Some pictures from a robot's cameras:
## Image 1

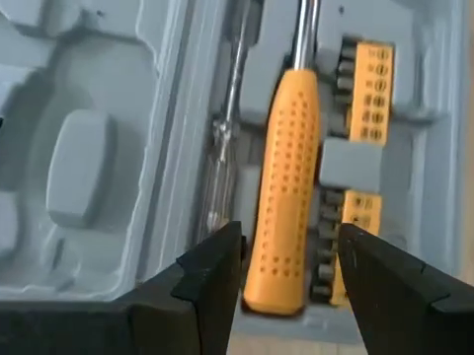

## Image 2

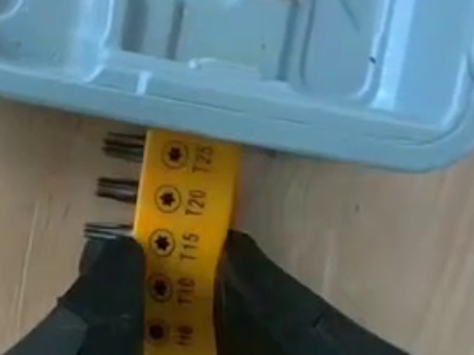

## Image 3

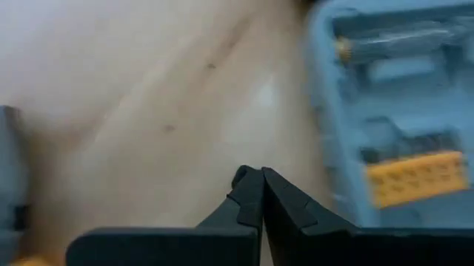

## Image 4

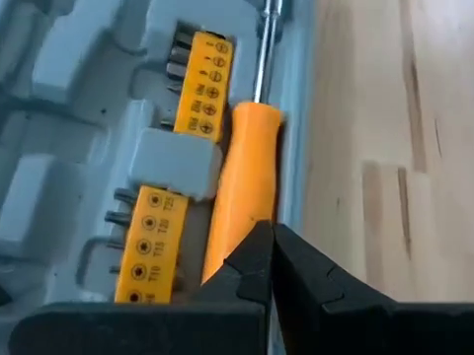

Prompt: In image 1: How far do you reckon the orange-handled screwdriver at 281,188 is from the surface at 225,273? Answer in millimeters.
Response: 67 millimetres

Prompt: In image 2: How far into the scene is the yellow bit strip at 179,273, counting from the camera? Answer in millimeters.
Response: 99 millimetres

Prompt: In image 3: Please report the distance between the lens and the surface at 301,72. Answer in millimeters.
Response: 117 millimetres

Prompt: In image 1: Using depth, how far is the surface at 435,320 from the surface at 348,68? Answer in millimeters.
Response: 127 millimetres

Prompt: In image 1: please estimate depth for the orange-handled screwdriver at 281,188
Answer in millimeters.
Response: 135 millimetres

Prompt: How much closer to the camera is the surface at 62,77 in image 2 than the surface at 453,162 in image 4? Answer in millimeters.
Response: 97 millimetres

